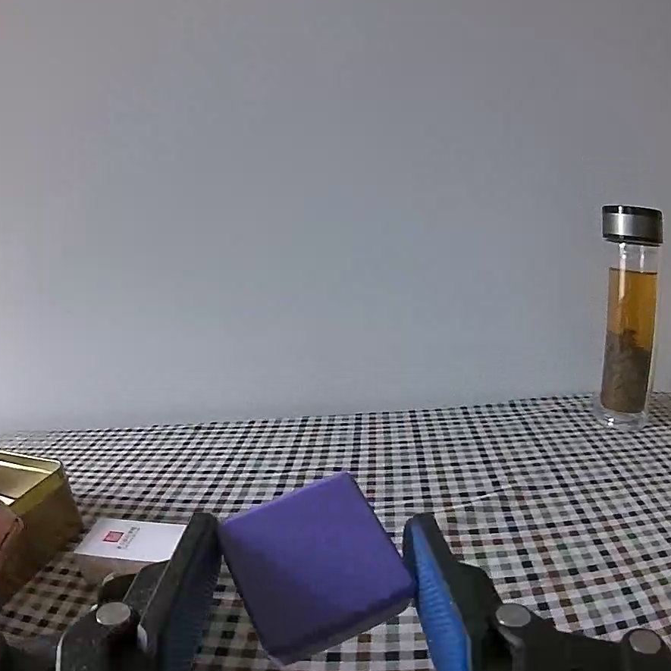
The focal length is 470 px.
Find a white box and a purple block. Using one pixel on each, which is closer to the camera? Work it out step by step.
White box: pixel (116, 544), depth ≈ 24.7 cm
Purple block: pixel (318, 571), depth ≈ 10.2 cm
Comparison: 10.2 < 24.7
Answer: purple block
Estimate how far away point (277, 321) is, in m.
0.462
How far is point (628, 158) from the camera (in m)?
0.375
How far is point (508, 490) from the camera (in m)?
0.312
